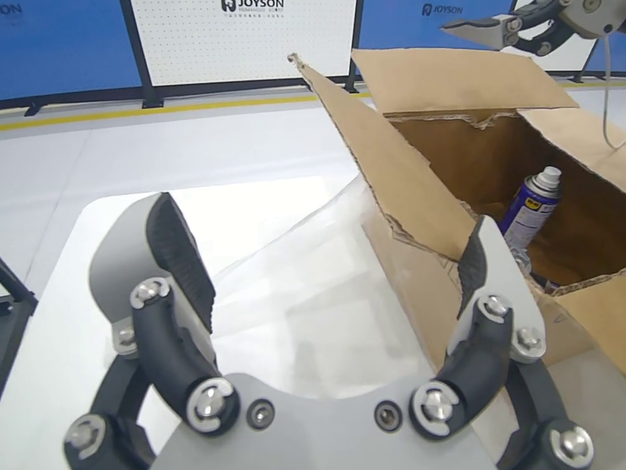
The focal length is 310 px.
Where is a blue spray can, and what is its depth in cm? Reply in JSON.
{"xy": [536, 202], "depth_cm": 34.8}
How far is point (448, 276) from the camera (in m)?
0.241
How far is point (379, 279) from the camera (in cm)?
36.0
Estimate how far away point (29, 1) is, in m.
1.498
